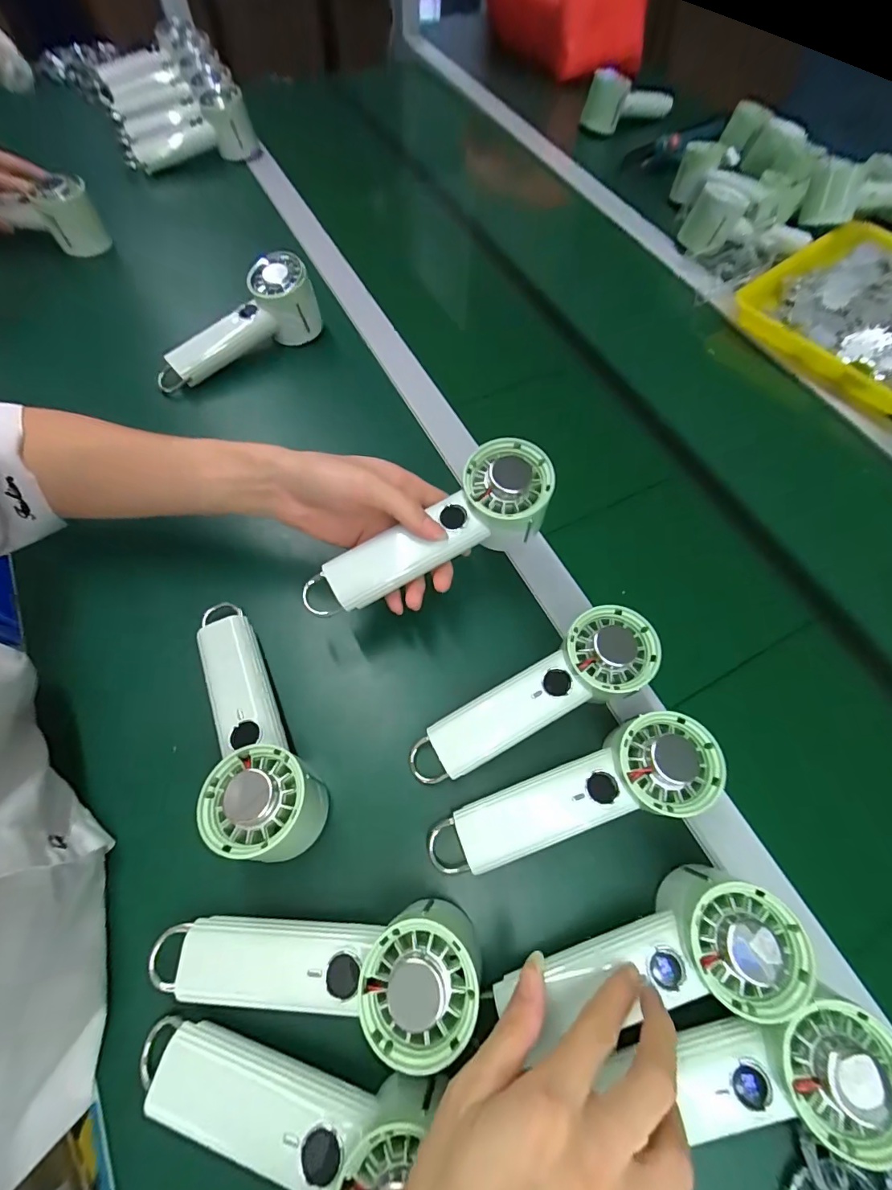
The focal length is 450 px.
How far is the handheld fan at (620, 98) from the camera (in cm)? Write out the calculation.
Edge pixels: (589, 86), (669, 113)
True span ~ 13.4 cm
Apparent span = sqrt((669 - 589)**2 + (113 - 86)**2) = 84 px
Distance = focal length * true span / apparent span = 450 * 13.4 / 84 = 71.8 cm
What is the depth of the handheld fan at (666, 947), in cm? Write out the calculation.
Edge pixels: (544, 981), (807, 936)
True span ~ 16.0 cm
Apparent span = sqrt((807 - 544)**2 + (981 - 936)**2) = 267 px
Distance = focal length * true span / apparent span = 450 * 16.0 / 267 = 27.0 cm
